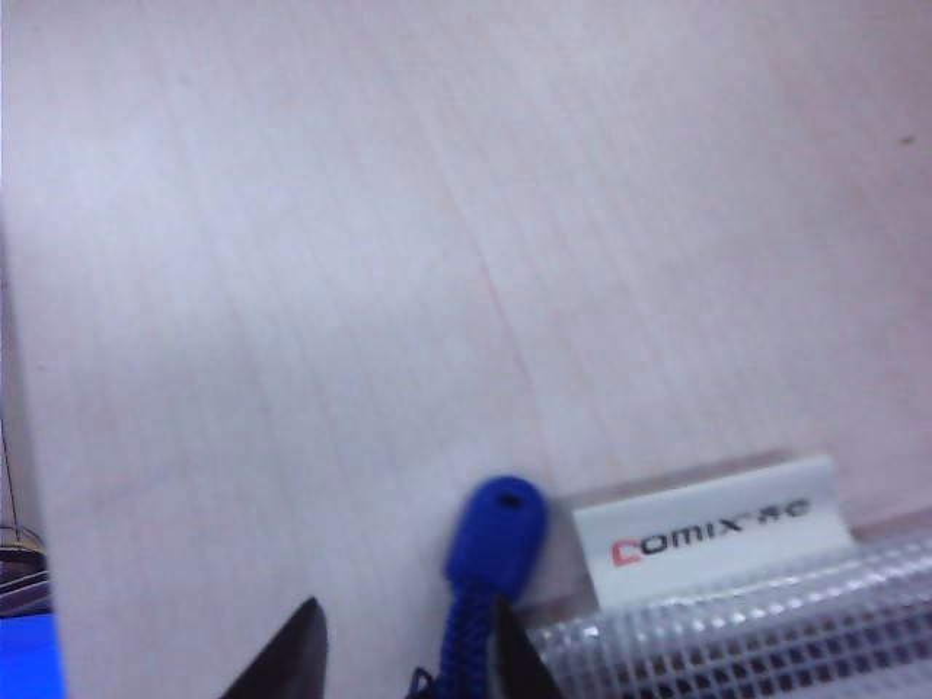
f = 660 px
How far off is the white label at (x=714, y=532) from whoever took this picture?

0.114 m

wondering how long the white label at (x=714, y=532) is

0.043 m

